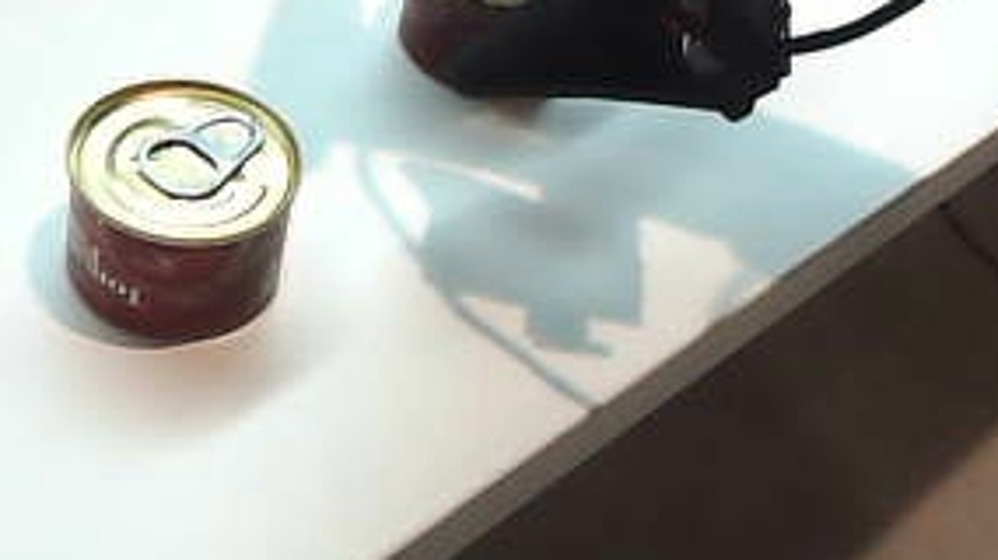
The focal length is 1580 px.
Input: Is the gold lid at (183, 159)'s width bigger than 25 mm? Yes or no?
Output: Yes
